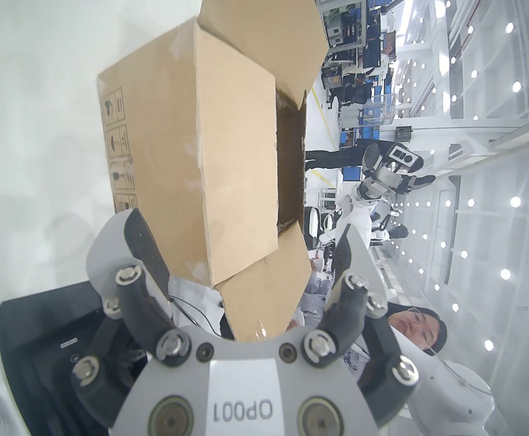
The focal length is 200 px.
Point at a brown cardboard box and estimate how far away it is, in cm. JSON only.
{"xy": [206, 145], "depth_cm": 17.0}
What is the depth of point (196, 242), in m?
0.191
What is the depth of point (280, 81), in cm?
29.1
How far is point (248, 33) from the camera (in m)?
0.194
